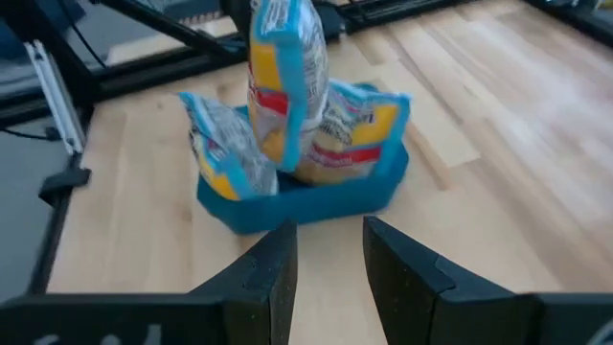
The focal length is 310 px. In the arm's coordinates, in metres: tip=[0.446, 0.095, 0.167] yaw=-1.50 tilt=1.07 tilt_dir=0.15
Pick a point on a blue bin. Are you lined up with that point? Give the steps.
Blue bin: pixel (305, 204)
Going straight down, the gripper lands at: (348, 342)
Error right in the image ≈ -0.029 m
Error up in the image ≈ 0.106 m
Image right, in the arm's axes = (cos(yaw), sin(yaw)) = (cos(-1.50), sin(-1.50)) = (0.071, -0.997)
Image up, in the arm's axes = (-sin(yaw), cos(yaw)) = (0.997, 0.071)
Move = error right · image right + error up · image up = -0.029 · (0.071, -0.997) + 0.106 · (0.997, 0.071) = (0.104, 0.036) m
New position = tip + move = (0.446, 0.095) + (0.104, 0.036) = (0.550, 0.131) m
Distance to move = √(0.104² + 0.036²) = 0.110 m
Lined up (within 0.02 m)? 0.110 ≥ 0.02, so no
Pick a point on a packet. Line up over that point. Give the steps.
Packet: pixel (237, 169)
Going straight down, the gripper lands at: (348, 342)
Error right in the image ≈ -0.077 m
Error up in the image ≈ 0.112 m
Image right, in the arm's axes = (cos(yaw), sin(yaw)) = (cos(-1.50), sin(-1.50)) = (0.071, -0.997)
Image up, in the arm's axes = (-sin(yaw), cos(yaw)) = (0.997, 0.071)
Move = error right · image right + error up · image up = -0.077 · (0.071, -0.997) + 0.112 · (0.997, 0.071) = (0.106, 0.085) m
New position = tip + move = (0.446, 0.095) + (0.106, 0.085) = (0.552, 0.180) m
Distance to move = √(0.106² + 0.085²) = 0.136 m
Lined up already (within 0.02 m)? 0.136 ≥ 0.02, so no
